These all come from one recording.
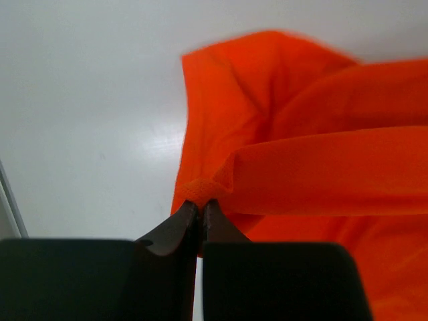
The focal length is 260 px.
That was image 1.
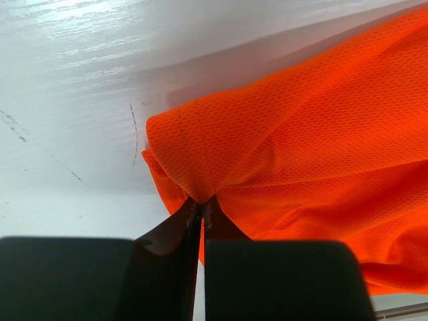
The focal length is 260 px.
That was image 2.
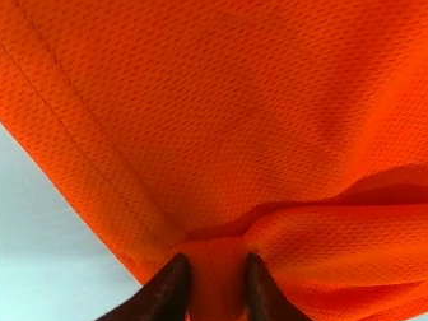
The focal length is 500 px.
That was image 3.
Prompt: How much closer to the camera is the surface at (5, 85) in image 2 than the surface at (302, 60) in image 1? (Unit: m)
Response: 0.178 metres

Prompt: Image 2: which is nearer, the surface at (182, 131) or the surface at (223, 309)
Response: the surface at (223, 309)

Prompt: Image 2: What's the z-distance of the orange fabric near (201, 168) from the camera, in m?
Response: roughly 0.121 metres

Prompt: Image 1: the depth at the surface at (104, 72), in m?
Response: roughly 0.322 metres

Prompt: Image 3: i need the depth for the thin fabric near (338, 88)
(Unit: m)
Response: roughly 0.116 metres

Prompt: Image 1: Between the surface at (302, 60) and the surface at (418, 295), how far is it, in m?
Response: roughly 0.295 metres

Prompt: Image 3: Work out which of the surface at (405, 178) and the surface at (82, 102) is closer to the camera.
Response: the surface at (82, 102)

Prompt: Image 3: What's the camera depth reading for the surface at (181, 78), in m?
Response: roughly 0.112 metres

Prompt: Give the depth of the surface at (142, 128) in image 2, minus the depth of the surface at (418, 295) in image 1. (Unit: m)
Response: -0.174 metres

